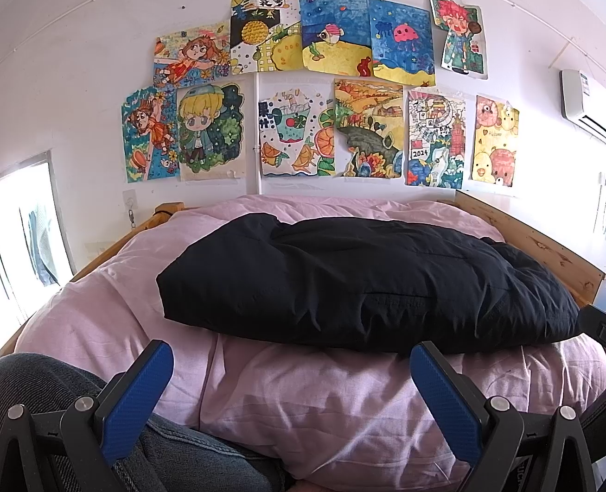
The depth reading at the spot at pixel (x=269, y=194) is 101.6 cm.
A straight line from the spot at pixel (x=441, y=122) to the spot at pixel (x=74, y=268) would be 177.4 cm long.
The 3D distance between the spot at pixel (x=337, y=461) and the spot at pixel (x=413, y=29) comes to 122.5 cm.
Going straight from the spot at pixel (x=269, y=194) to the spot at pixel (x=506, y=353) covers 88.6 cm.
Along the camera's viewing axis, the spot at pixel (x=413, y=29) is 78.5 cm out.
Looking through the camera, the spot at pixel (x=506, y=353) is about 28.5 cm away.
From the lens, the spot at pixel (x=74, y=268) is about 110.4 cm away.
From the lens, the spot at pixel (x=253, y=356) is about 25.9 cm away.
